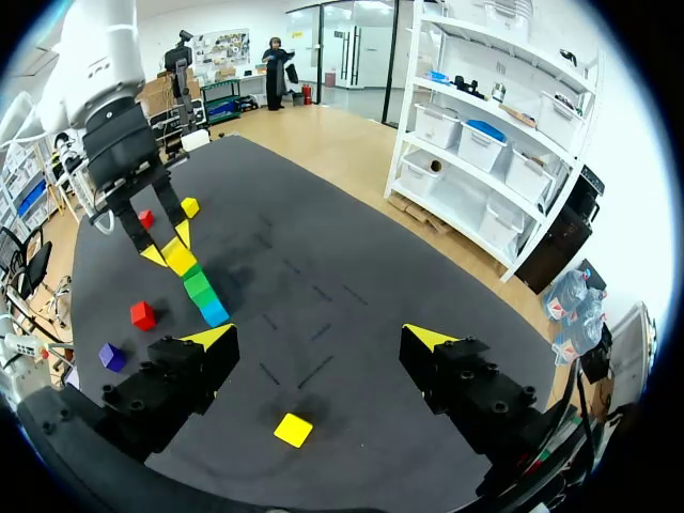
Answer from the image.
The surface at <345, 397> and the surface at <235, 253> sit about 279mm from each other.
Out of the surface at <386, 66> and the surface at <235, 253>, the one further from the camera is the surface at <386, 66>.
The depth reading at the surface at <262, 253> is 366mm.
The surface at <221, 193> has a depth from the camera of 476mm.
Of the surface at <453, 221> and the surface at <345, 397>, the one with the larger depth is the surface at <453, 221>.
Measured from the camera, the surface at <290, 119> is 2991mm away.
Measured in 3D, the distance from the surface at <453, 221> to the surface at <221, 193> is 1366mm.
